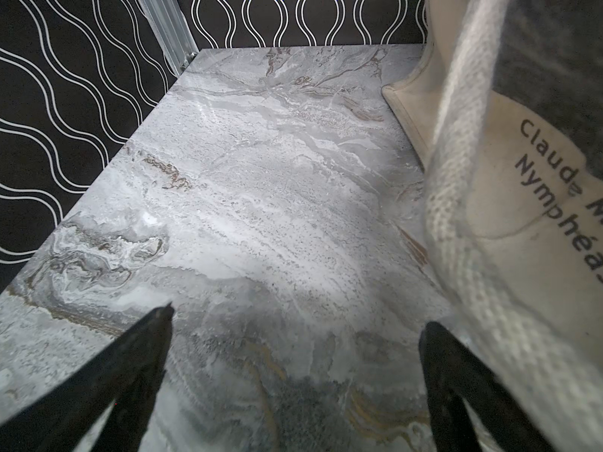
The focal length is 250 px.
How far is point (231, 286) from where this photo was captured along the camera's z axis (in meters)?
0.178

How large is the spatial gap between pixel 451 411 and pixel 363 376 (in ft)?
0.199

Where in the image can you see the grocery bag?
(535, 274)

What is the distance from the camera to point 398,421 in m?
0.122

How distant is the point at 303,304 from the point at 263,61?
403mm

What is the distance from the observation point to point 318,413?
129mm

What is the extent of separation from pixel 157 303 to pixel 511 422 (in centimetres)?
19.5

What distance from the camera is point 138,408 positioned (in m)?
0.080

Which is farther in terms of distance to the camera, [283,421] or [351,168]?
[351,168]

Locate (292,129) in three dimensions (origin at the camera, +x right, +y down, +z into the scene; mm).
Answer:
(-10, -106, 290)

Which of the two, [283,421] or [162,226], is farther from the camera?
[162,226]

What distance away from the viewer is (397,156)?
0.752ft

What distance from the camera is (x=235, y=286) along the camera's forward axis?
17.7 cm

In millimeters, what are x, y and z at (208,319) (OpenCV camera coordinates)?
(-59, 56, 166)

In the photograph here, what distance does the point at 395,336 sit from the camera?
14.3cm

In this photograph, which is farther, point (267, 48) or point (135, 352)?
point (267, 48)

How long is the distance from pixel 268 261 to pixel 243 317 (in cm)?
3.9

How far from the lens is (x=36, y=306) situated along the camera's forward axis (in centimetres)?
20.1
